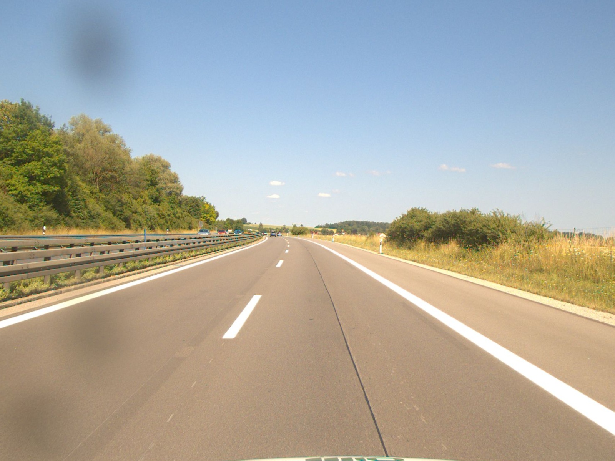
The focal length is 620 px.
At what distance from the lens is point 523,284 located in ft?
61.4

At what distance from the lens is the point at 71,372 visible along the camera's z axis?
6.67 m

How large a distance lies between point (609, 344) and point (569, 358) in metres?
1.44

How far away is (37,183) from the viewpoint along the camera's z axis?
5898 cm

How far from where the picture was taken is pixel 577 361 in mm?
7469

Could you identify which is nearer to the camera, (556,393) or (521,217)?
(556,393)

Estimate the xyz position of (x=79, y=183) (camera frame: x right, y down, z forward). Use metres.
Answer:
(-26.85, -5.25, 73.66)

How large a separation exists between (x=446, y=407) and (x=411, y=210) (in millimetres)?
49480

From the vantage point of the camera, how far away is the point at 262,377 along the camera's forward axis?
6511mm

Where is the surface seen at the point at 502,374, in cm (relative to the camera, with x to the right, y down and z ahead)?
(212, 149, 670)

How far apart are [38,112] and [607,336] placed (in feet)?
203

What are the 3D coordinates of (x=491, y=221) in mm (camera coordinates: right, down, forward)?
(9731, -447, 32644)

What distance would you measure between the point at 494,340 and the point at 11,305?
897 centimetres

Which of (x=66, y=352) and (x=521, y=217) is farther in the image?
(x=521, y=217)

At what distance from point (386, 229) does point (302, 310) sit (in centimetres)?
5582

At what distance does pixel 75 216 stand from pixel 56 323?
62.9m

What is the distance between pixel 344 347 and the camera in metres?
8.19

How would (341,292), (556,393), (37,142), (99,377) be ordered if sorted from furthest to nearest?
(37,142), (341,292), (99,377), (556,393)

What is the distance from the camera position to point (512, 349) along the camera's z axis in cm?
824

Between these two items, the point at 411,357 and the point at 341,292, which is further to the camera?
the point at 341,292

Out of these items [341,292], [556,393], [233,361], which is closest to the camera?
[556,393]

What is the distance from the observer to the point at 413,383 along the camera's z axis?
6255 mm

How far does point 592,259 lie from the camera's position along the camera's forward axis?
19454 mm
